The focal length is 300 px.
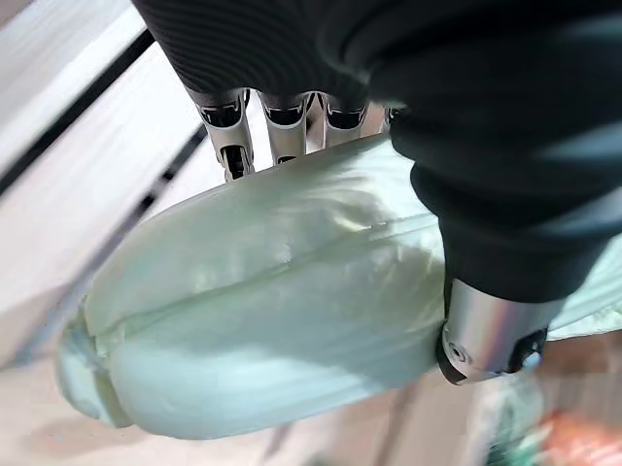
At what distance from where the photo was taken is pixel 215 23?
0.064 m

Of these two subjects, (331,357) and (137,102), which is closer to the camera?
(331,357)

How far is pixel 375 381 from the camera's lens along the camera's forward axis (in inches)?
4.34

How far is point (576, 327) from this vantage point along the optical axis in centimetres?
15.0

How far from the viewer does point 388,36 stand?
0.158 feet

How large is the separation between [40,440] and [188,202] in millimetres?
175

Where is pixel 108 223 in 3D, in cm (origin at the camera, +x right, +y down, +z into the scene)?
(-18.7, -2.5, 27.4)

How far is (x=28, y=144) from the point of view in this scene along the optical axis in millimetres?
242

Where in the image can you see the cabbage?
[273,311]

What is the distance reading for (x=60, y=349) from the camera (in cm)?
12.0

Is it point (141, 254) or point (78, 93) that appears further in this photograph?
point (78, 93)

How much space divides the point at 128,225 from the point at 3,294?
0.102m

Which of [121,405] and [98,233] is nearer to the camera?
[121,405]

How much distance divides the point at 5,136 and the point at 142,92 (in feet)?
0.367

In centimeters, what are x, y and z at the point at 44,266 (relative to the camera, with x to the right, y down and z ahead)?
(-22.4, 1.2, 25.0)

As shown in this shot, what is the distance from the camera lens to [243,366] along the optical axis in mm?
103

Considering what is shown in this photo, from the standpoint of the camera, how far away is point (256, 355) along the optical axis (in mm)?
103

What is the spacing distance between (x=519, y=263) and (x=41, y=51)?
0.363 metres
